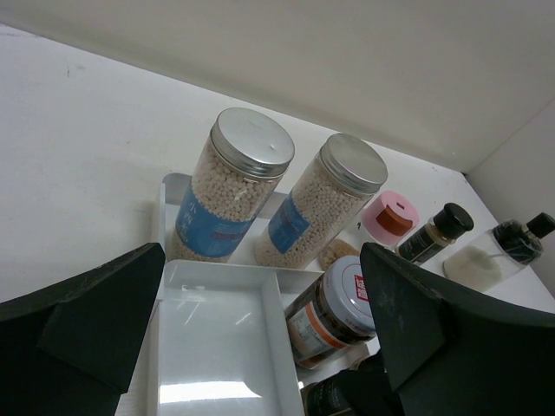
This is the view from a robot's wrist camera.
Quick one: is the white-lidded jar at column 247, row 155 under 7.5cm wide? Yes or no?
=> yes
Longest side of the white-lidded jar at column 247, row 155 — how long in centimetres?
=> 12.7cm
